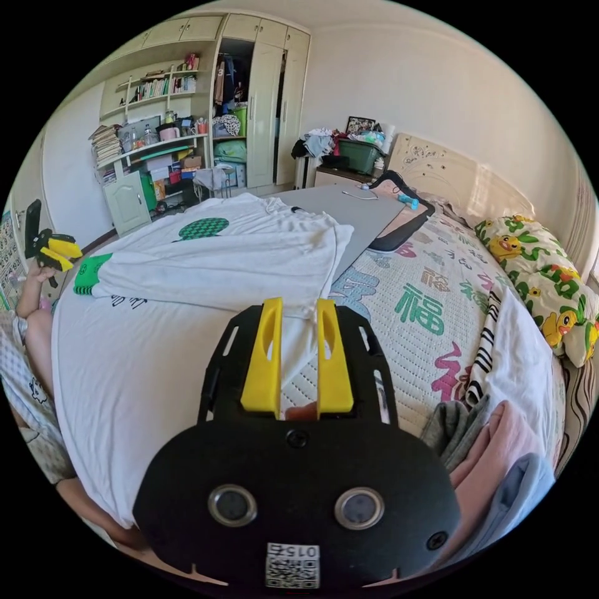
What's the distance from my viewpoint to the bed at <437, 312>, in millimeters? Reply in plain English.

From the lens, the bed at <437, 312> is about 257mm away.

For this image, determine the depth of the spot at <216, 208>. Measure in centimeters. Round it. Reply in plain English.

From where the picture was taken, the spot at <216, 208> is about 48cm away.

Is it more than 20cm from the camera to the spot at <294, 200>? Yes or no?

yes

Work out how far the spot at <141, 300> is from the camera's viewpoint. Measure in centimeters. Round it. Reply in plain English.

The spot at <141, 300> sits 21cm from the camera.

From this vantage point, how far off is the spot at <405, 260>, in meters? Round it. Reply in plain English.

The range from the camera to the spot at <405, 260> is 0.37m.

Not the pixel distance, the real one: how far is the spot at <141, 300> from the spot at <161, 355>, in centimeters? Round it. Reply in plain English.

A straight line from the spot at <141, 300> to the spot at <161, 355> would be 12cm long.

